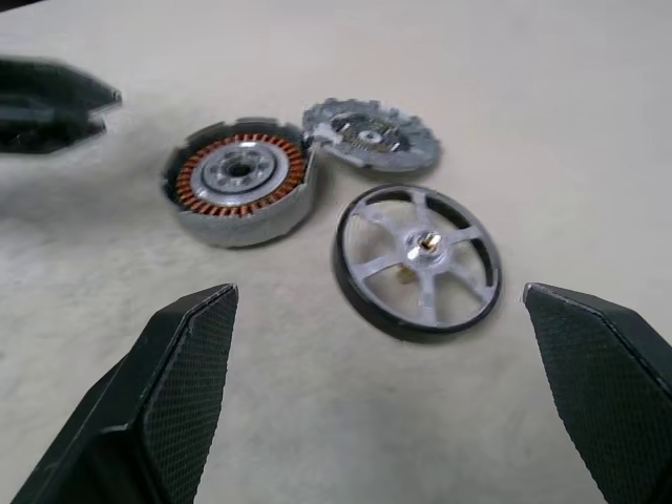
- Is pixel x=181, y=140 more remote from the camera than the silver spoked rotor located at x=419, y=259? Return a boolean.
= True
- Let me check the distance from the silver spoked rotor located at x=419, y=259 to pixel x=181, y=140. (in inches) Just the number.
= 6.8
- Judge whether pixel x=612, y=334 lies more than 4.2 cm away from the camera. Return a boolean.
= True
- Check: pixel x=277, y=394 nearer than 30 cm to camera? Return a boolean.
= True
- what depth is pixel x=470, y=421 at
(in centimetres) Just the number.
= 14.1
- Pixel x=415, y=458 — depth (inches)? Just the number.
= 5.4
